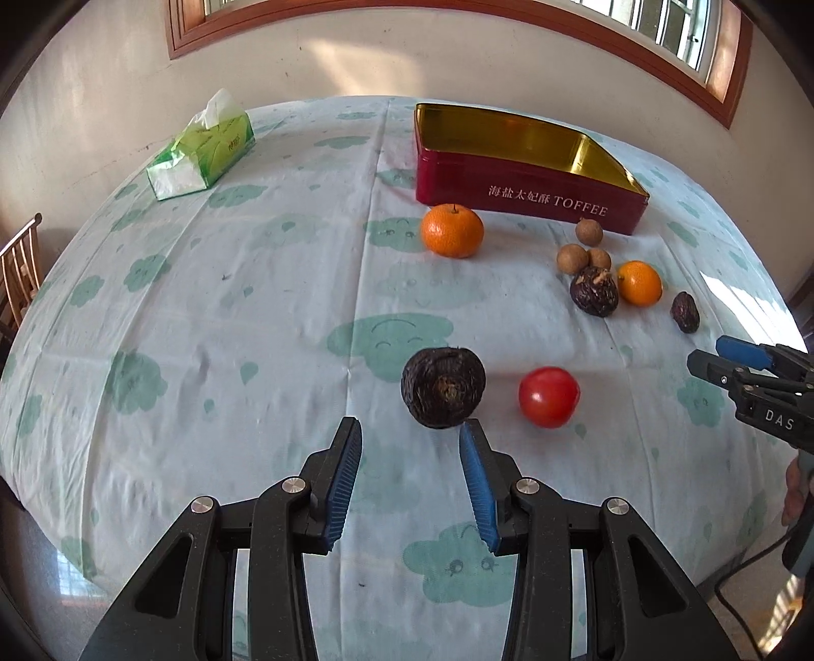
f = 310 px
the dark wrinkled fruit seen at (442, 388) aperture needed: 3.8 centimetres
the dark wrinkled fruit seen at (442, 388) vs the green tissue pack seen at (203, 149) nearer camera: The dark wrinkled fruit
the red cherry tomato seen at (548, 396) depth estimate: 13.3 centimetres
